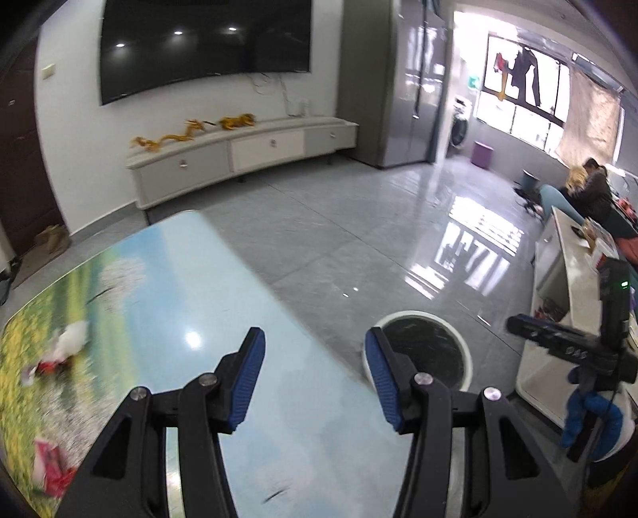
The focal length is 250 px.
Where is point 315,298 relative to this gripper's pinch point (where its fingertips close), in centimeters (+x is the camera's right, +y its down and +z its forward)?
(0.2, 7.6, 77.3)

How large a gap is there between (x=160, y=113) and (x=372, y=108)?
163.1 cm

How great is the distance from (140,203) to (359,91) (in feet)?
6.262

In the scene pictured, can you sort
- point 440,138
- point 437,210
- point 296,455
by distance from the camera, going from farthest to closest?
point 440,138 → point 437,210 → point 296,455

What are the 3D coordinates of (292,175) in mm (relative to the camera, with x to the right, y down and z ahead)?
(-176, -706, 1770)

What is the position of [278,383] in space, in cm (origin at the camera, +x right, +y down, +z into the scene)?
(-3.5, 11.0, 21.7)

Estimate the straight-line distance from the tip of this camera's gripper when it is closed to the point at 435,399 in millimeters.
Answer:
78

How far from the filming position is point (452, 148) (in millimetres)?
2758

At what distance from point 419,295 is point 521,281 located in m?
0.768

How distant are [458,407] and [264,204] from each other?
4.800ft

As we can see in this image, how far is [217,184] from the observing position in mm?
1633

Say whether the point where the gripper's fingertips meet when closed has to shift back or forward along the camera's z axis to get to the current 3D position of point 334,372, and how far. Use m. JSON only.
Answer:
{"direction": "forward", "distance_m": 0.097}

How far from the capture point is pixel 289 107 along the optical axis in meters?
1.695

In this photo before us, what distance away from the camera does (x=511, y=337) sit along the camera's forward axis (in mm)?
771

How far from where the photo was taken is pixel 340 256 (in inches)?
42.90

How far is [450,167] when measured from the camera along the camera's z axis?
2.447 m

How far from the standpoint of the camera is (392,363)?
8.5 centimetres

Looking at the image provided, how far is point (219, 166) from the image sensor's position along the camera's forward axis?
1365mm

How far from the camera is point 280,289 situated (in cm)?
92.5

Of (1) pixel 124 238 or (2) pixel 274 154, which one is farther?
(2) pixel 274 154

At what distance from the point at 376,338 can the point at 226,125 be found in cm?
169.5

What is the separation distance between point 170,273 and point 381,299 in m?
0.765

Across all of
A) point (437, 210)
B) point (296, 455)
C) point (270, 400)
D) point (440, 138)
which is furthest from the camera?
point (440, 138)

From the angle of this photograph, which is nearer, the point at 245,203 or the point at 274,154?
the point at 245,203

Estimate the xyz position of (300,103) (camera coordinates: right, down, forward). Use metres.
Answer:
(-0.124, -1.398, 1.732)

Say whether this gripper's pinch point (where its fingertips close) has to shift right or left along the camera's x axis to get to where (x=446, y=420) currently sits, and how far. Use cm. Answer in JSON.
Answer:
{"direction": "right", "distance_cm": 3.8}

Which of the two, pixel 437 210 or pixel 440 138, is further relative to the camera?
pixel 440 138
